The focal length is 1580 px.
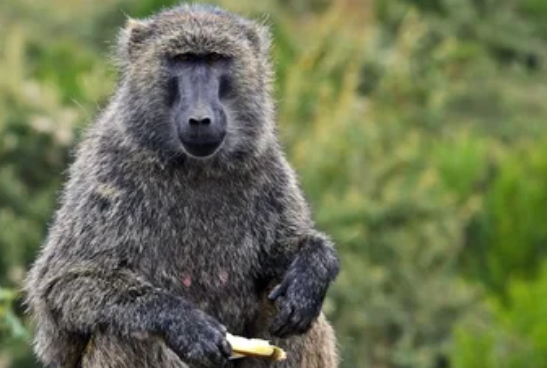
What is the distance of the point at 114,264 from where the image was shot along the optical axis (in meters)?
5.09

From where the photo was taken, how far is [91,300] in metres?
4.93

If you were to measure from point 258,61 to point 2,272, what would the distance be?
6.49 m

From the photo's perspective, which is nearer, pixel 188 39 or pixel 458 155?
pixel 188 39

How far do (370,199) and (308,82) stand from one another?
194 centimetres

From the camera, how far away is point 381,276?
15.8 m

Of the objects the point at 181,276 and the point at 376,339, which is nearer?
the point at 181,276

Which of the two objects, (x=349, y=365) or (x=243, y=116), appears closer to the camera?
(x=243, y=116)

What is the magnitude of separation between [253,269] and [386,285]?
11.3m

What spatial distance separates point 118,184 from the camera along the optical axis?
5229mm

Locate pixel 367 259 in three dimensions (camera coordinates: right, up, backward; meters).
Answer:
(0.96, -0.78, -16.33)

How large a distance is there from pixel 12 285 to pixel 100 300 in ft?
21.9

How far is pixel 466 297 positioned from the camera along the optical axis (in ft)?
57.1

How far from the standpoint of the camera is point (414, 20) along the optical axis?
103ft

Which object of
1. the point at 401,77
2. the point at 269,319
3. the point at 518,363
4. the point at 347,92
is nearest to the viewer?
the point at 269,319

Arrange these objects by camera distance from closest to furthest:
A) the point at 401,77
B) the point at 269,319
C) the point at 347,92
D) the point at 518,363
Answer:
the point at 269,319, the point at 518,363, the point at 347,92, the point at 401,77

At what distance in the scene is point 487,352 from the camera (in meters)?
14.4

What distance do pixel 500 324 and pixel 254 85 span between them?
32.7ft

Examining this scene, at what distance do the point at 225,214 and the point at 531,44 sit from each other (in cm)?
3968

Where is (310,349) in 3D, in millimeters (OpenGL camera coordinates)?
(118, -535, -5122)

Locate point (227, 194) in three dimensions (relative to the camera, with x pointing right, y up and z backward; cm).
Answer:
(-15, -4, -526)

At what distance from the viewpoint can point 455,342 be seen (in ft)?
52.5

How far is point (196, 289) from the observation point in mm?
5152
